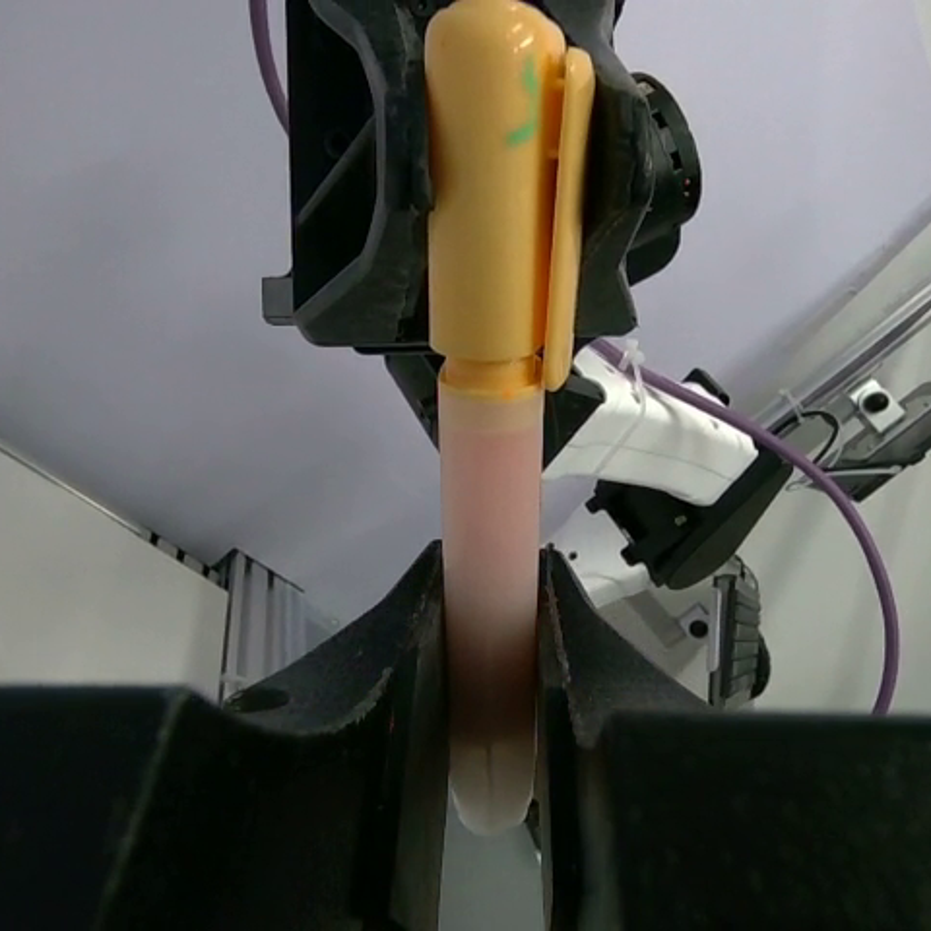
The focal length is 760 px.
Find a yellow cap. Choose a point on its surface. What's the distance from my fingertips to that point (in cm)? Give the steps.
Where the fingertips would meet: pixel (500, 560), depth ≈ 14.9 cm
Yellow cap: pixel (509, 88), depth ≈ 8.4 cm
Ahead = object depth - fingertip depth = 8.4 - 14.9 = -6.5 cm
Right of the fingertips ≈ 0.4 cm
Down from the fingertips ≈ -6.0 cm
Distance = √(ahead² + right² + down²) = √((-6.5)² + 0.4² + (-6.0)²) = 8.9 cm
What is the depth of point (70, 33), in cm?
52.9
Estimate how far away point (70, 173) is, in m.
0.571
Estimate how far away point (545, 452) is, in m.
0.303
